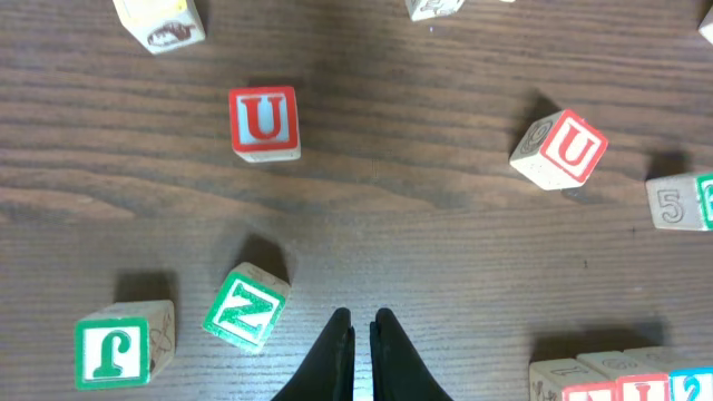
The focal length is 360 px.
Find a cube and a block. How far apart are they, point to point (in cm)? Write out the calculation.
Cube: pixel (251, 300), depth ≈ 16.3 cm
Block: pixel (125, 334), depth ≈ 15.6 cm
Offset across the image ≈ 5.5 cm
Depth offset = 16.3 - 15.6 = 0.7 cm
Straight-line distance = √(offset across the image² + depth offset²) = √(5.5² + 0.7²) = 5.5 cm
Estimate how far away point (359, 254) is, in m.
0.20
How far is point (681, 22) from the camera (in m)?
0.23
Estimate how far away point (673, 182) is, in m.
0.20
